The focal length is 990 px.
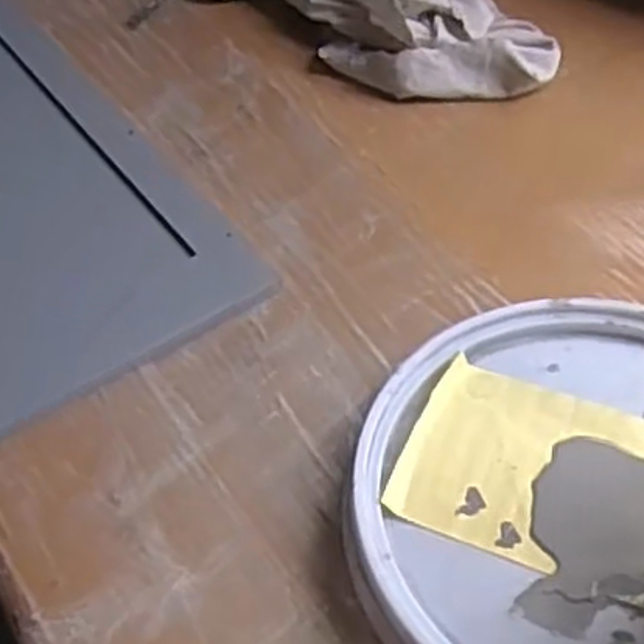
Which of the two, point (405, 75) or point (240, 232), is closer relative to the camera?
point (240, 232)

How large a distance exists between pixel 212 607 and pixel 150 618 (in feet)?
0.122

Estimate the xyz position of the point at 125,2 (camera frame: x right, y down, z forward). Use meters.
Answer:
(-0.211, -0.339, 1.043)

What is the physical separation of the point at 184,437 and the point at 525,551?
0.759 ft

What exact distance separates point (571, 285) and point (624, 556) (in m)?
0.248

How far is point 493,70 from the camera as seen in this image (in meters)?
0.884

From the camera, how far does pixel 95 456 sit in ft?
2.141

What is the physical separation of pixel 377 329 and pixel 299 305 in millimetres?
61

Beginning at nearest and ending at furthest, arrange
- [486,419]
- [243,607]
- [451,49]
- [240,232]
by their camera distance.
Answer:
[243,607] < [486,419] < [240,232] < [451,49]

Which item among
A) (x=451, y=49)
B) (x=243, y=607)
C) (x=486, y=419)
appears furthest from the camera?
(x=451, y=49)

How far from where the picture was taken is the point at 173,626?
57.4 cm

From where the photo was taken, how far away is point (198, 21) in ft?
3.269

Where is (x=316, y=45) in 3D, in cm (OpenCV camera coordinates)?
(-0.7, -26.2, 94.5)

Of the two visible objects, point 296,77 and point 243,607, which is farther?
point 296,77

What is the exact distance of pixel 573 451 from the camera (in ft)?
2.052

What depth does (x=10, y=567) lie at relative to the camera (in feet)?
1.952

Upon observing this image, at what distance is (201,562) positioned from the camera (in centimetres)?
60.1

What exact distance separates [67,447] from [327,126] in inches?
15.04

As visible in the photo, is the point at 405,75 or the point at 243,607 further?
the point at 405,75

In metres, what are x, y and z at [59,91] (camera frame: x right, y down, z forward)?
(-0.246, -0.215, 0.911)

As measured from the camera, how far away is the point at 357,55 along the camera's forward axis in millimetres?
917

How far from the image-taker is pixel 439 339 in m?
0.663

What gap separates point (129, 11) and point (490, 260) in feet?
1.625
